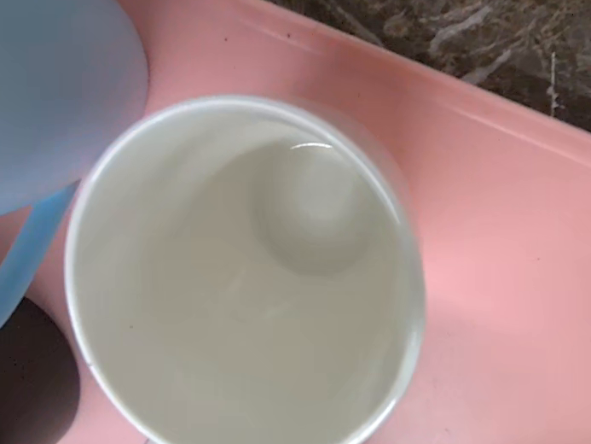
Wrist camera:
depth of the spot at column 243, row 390 about 6.0 inches
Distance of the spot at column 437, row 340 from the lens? about 8.7 inches
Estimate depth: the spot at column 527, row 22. about 7.8 inches
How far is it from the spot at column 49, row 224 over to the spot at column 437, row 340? about 5.9 inches
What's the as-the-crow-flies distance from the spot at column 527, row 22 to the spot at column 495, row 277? about 3.4 inches
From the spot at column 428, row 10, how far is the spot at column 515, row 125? about 1.9 inches
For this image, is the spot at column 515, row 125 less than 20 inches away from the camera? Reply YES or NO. YES
